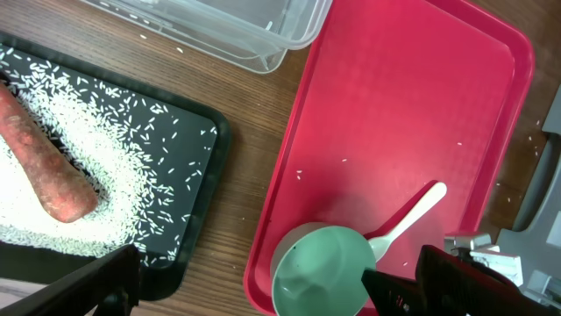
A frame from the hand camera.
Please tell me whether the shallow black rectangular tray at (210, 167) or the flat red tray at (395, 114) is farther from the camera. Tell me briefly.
The flat red tray sits farther back.

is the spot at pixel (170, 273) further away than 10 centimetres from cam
Yes

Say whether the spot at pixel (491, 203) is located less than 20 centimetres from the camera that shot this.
No

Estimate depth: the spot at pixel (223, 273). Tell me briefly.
The depth is 31.8 centimetres.

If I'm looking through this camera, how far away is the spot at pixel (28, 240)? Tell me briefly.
That's 25.9 centimetres.

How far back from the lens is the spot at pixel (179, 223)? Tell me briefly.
Depth: 29.4 centimetres.

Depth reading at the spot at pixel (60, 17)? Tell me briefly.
24.3 centimetres from the camera.

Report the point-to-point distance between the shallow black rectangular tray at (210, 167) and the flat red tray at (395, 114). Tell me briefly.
Around 22.3 centimetres, point to point.

